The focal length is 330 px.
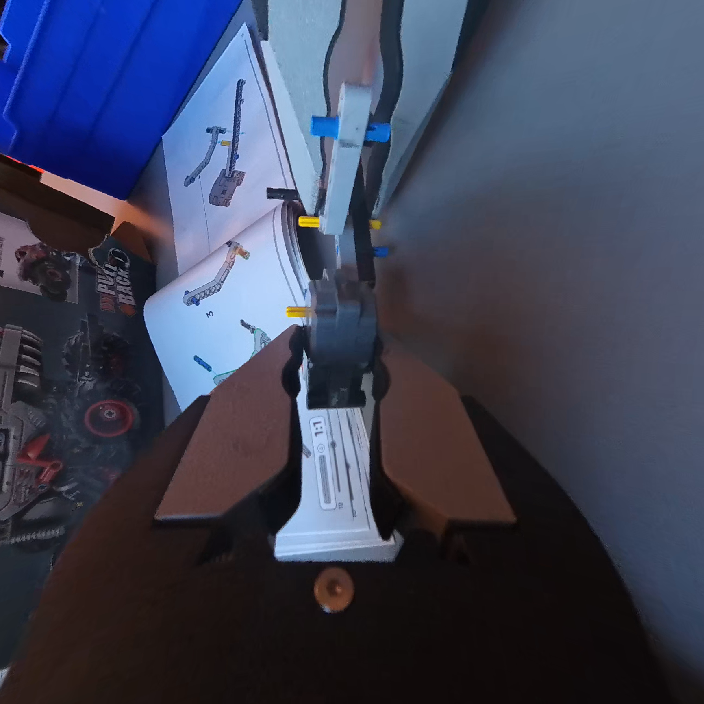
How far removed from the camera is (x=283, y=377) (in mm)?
101

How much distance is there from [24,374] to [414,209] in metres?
0.24

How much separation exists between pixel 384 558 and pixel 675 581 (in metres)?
0.10

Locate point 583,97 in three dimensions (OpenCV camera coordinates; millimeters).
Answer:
(91, -100, 137)

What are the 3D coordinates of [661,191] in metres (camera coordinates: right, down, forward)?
(0.106, -0.055, 0.119)

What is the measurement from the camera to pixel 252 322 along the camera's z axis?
7.44 inches

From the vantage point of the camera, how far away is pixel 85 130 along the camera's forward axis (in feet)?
0.94

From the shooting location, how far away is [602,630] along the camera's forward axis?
1.95 inches

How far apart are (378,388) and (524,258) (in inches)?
3.28

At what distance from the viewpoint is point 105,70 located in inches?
10.52

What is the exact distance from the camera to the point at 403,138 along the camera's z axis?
0.14 metres

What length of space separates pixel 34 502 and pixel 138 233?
9.16 inches

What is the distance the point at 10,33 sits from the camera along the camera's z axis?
34.6 centimetres

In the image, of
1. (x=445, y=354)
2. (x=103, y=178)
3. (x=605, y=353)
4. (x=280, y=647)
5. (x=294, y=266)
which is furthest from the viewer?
(x=103, y=178)

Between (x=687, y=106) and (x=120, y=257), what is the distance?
331mm

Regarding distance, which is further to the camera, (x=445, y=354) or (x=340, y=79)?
(x=340, y=79)

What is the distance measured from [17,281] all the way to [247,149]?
0.18 meters

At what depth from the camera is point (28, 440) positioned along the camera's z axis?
0.18m

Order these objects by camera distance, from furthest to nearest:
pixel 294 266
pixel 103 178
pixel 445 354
pixel 103 178, pixel 294 266, pixel 445 354

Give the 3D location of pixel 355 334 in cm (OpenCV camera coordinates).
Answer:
(0.1, -0.6, 11.4)

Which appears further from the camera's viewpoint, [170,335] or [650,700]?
[170,335]

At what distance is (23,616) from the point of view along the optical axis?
0.497ft

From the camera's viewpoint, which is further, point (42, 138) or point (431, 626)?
point (42, 138)
